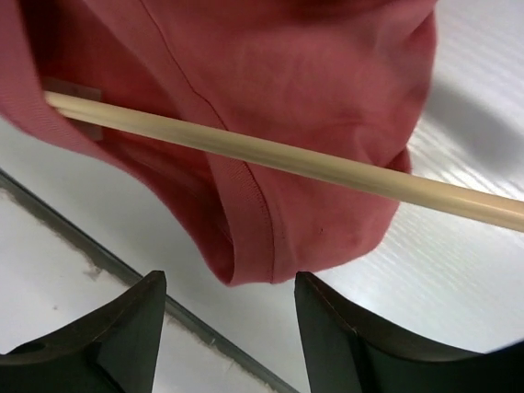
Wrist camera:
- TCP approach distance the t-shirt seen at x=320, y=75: 7.5 centimeters
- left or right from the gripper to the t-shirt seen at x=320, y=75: right
